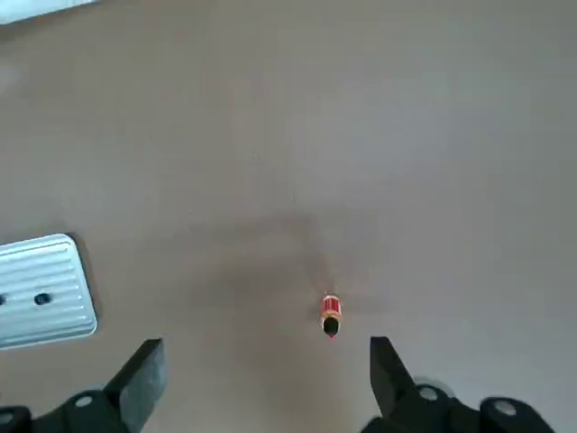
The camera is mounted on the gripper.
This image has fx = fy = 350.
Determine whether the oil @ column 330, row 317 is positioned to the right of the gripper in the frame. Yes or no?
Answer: yes
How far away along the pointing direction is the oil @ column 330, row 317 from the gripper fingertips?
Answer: 13.8 in.
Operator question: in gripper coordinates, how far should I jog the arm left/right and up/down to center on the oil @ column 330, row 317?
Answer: 2.7 in to the right and 5.3 in down.
